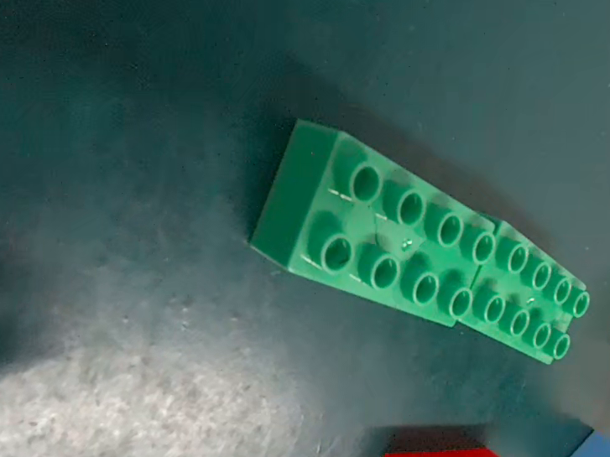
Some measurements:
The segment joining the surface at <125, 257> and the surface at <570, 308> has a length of 14.5 cm.
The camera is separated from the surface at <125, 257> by 12.6 cm.
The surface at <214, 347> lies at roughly 14.2 cm from the camera.
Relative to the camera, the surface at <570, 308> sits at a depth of 18.6 cm.
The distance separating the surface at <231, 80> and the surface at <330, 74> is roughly 2.5 cm.
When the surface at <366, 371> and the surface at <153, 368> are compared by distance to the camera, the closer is the surface at <153, 368>.
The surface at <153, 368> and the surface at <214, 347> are 1.5 cm apart.
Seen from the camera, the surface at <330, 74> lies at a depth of 14.1 cm.
